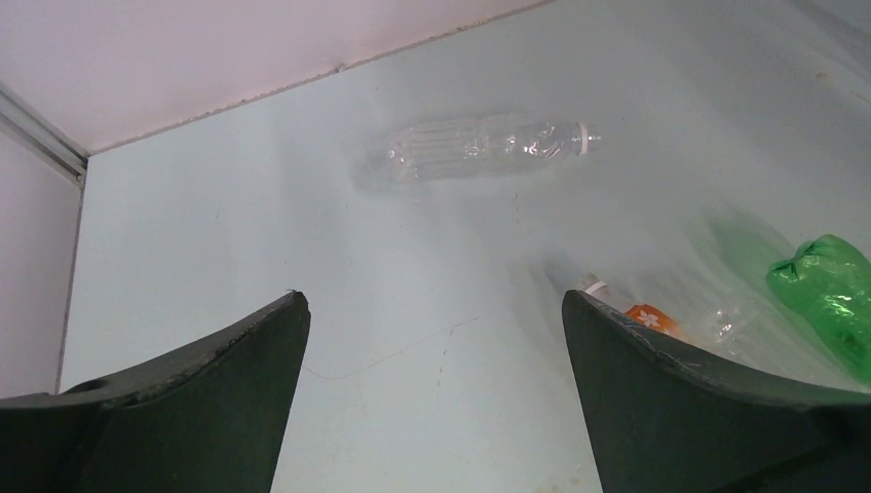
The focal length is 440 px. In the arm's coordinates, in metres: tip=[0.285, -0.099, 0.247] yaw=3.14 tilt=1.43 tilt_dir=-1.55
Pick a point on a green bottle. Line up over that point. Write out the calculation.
Green bottle: at (818, 281)
Going straight down, the gripper lands at: (476, 423)
Offset right in the image: about 0.254 m
Offset up in the image: about 0.080 m
Image right, in the arm's axes = (cos(yaw), sin(yaw)) = (cos(3.14), sin(3.14)) = (-1.000, 0.002)
Image up, in the arm's axes = (-sin(yaw), cos(yaw)) = (-0.002, -1.000)
Move = offset right * image right + offset up * image up = 0.254 * (-1.000, 0.002) + 0.080 * (-0.002, -1.000) = (-0.254, -0.079) m
Goal = tip + move = (0.285, -0.099) + (-0.254, -0.079) = (0.031, -0.178) m
Length of the move = sqrt((-0.254)^2 + (-0.079)^2) = 0.266 m
Already lined up (within 0.02 m)? 0.266 >= 0.02, so no
